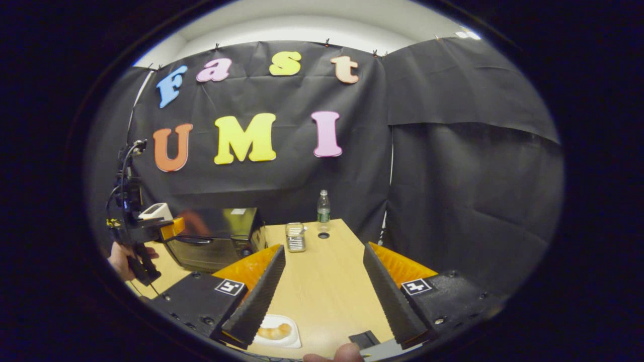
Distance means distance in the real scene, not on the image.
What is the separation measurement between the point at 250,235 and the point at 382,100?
1.16 meters

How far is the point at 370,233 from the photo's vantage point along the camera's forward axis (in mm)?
1160

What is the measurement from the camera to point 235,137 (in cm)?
75.9

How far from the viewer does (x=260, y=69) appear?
0.68 meters

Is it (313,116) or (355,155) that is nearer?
(313,116)

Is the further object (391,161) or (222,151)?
(391,161)

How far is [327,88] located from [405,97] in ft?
1.66

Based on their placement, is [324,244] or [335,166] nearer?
[324,244]

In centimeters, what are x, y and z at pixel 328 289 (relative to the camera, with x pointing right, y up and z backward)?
(1.6, -35.1, -38.1)

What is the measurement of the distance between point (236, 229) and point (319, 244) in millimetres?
354

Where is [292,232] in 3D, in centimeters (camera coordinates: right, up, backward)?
(-12.6, -22.1, -62.8)

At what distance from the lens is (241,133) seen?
30.19 inches

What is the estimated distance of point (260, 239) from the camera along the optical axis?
0.52 metres

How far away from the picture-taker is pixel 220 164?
2.469ft

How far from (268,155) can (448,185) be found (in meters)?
0.97

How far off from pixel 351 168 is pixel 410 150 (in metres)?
0.40

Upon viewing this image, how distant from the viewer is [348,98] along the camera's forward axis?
879 mm

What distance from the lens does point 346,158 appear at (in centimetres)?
96.9

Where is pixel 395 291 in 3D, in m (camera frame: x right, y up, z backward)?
(0.041, -0.068, -0.064)

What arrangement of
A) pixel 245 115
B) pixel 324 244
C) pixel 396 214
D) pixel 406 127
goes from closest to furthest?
pixel 324 244 → pixel 245 115 → pixel 406 127 → pixel 396 214

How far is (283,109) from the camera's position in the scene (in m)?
0.81

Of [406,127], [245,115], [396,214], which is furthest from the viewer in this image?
[396,214]

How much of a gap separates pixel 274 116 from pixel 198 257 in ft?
2.79
